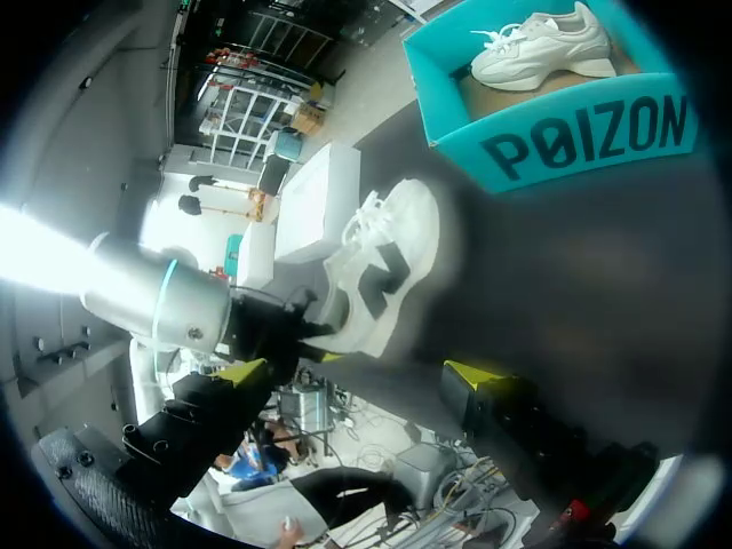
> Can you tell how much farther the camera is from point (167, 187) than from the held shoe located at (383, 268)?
3.18 meters
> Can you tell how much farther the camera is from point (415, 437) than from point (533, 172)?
0.99 meters
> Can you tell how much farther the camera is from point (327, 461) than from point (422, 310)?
1.59 meters
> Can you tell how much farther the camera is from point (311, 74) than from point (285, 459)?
0.65 meters
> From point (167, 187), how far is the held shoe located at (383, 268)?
5.36 meters
